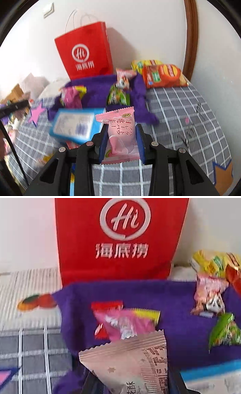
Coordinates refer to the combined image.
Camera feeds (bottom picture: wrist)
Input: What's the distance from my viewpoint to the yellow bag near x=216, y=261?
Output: Approximately 470 mm.
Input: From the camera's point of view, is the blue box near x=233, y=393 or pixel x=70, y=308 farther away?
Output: Pixel x=70, y=308.
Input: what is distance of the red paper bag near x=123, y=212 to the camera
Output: Approximately 324 mm.
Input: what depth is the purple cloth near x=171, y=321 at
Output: Approximately 364 mm.
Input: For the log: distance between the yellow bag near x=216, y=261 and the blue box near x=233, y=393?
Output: Approximately 351 mm.
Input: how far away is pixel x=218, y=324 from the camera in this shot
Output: Approximately 315 mm.
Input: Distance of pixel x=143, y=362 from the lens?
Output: Approximately 103 mm.
